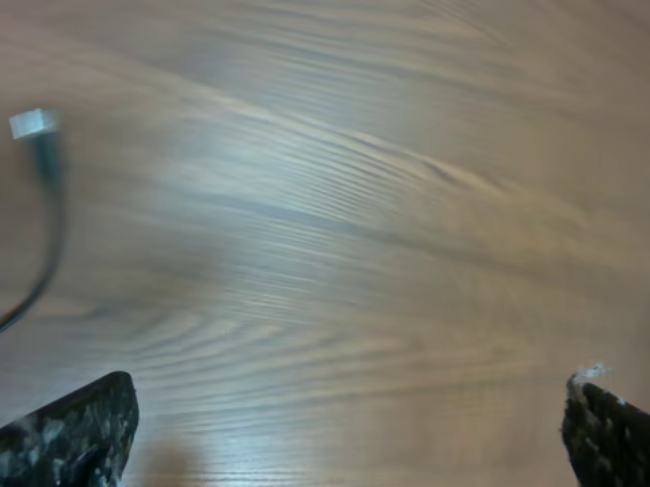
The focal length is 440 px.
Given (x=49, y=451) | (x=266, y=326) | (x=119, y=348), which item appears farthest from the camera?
(x=266, y=326)

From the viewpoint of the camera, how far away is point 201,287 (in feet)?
1.078

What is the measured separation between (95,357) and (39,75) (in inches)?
7.34

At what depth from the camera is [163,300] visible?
32.1cm

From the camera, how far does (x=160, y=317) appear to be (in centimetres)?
32.2

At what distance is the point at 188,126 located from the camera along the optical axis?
0.315 meters

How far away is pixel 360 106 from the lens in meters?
0.354

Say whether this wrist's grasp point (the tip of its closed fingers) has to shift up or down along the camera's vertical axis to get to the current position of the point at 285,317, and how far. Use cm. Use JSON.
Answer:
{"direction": "down", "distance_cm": 2.4}

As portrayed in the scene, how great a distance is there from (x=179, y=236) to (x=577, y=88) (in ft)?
1.327

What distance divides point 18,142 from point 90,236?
0.069 m

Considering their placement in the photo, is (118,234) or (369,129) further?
(369,129)

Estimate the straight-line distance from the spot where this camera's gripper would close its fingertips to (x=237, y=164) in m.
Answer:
0.260

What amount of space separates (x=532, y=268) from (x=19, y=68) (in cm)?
44.4

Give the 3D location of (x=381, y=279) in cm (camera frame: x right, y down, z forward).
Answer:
(4.9, 3.1, 37.5)

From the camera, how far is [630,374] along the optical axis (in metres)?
0.498

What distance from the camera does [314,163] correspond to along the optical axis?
1.136 ft

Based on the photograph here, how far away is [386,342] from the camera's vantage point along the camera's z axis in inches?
15.12

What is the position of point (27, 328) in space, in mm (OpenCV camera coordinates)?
(-192, 55, 296)

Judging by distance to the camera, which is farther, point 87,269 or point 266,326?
point 266,326

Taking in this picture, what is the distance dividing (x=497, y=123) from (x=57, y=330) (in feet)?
1.280

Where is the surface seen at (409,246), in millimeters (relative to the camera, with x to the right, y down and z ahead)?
(75, 3, 382)

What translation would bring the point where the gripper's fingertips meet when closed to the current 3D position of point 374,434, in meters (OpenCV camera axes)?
(0.039, 0.137, 0.295)

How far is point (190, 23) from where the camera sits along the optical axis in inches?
12.13

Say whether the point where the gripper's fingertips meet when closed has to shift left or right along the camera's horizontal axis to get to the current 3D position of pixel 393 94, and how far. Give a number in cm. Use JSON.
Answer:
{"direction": "right", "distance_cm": 5.1}

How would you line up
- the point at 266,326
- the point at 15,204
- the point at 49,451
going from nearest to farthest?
1. the point at 49,451
2. the point at 15,204
3. the point at 266,326

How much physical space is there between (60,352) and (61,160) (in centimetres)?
12.7

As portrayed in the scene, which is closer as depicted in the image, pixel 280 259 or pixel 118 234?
pixel 118 234
